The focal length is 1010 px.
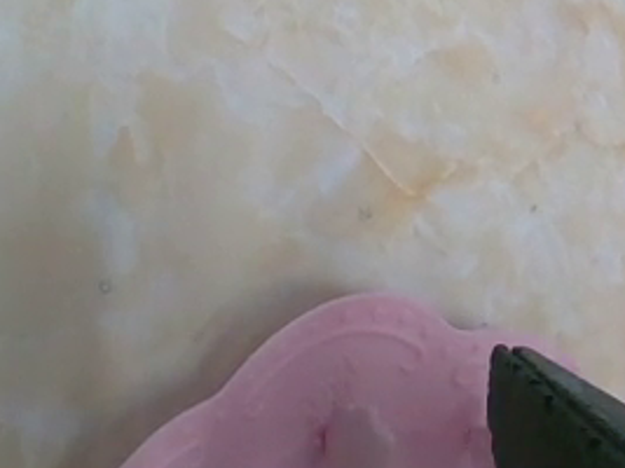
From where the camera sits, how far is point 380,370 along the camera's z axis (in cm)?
31.8

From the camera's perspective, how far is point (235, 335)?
11.89 inches

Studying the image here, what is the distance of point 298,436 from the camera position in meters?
0.300

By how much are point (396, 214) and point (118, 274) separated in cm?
11.0

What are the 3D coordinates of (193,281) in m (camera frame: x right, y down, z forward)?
(-0.036, 0.014, 0.295)

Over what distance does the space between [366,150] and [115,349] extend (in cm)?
11.7

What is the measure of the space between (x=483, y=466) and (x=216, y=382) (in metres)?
0.098

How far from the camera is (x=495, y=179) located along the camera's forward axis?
0.384m

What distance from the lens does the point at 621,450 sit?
0.349ft

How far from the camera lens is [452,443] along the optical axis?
1.090ft

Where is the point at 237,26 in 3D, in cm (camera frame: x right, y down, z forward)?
(-2.5, -6.5, 31.8)

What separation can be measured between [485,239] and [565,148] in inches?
2.48

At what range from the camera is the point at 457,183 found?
0.371 m

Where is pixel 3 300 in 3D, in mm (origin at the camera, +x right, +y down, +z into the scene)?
(-81, 17, 257)

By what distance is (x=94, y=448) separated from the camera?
0.268 metres

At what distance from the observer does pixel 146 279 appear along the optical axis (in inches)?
11.24
